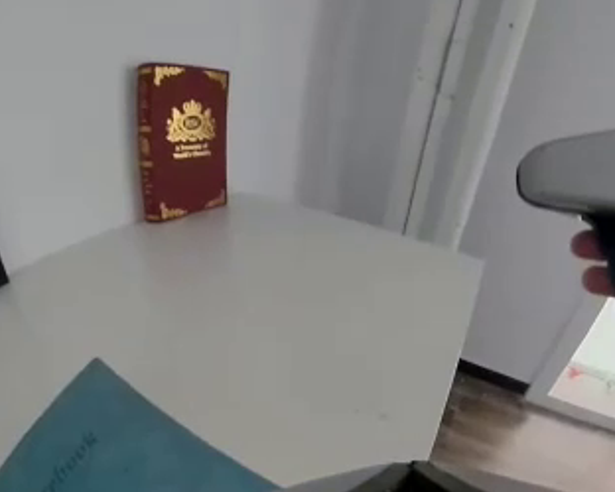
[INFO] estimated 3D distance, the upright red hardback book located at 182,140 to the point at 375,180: 69.6 centimetres
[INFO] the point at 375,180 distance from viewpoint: 107.7 centimetres
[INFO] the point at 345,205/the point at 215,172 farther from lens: the point at 345,205
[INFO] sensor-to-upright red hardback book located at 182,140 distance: 56.7 centimetres
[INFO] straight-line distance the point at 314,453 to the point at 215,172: 58.5 centimetres
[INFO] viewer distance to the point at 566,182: 8.7 centimetres
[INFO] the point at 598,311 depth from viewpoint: 71.9 centimetres
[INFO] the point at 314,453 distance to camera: 17.5 centimetres
